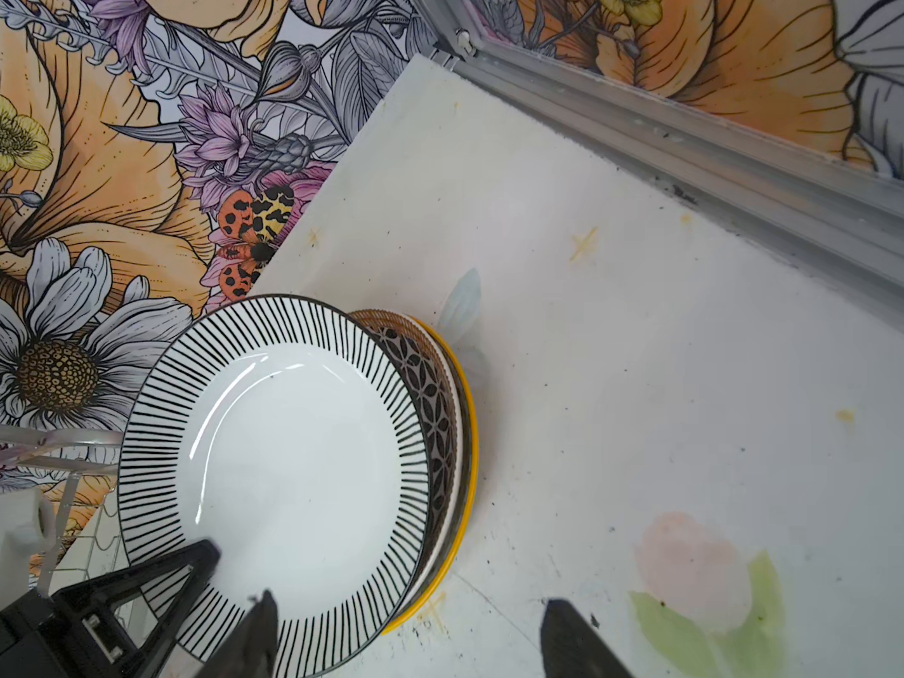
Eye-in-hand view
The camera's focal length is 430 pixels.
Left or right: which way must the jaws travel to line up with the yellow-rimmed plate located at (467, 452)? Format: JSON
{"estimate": "right"}
